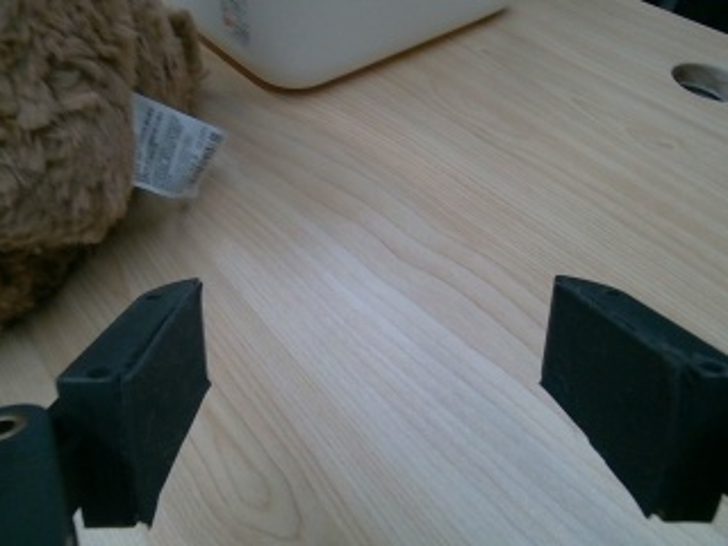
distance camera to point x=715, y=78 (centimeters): 36.5
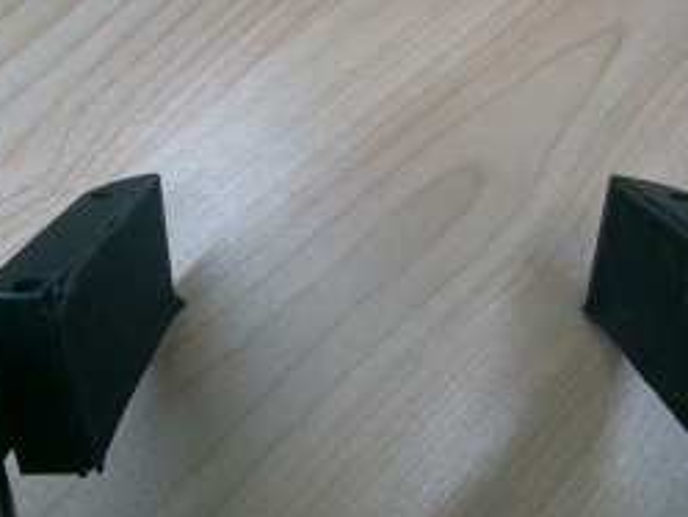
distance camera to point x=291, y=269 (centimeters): 11.2
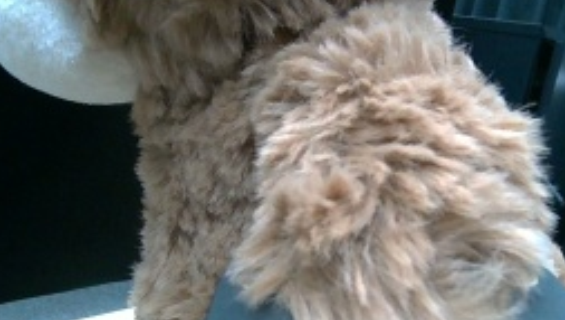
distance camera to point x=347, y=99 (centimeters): 7.7
